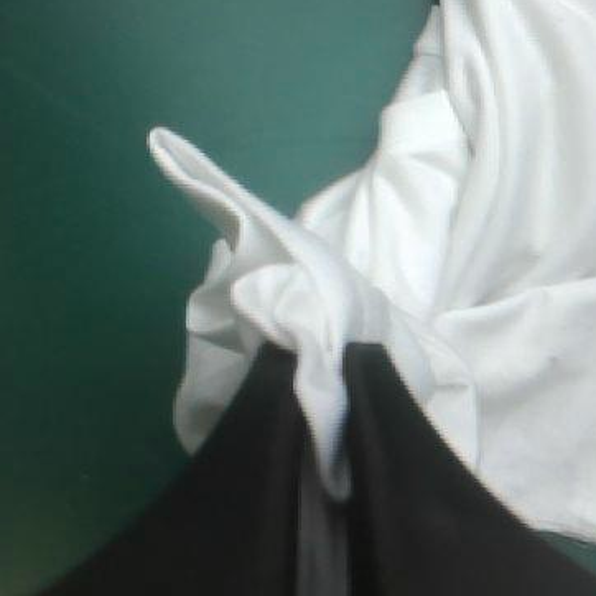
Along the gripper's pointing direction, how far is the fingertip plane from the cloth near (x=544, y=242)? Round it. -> ~0.16 m.
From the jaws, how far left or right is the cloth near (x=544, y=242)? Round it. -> 0.08 m to the right.
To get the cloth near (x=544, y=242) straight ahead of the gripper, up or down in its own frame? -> Down.
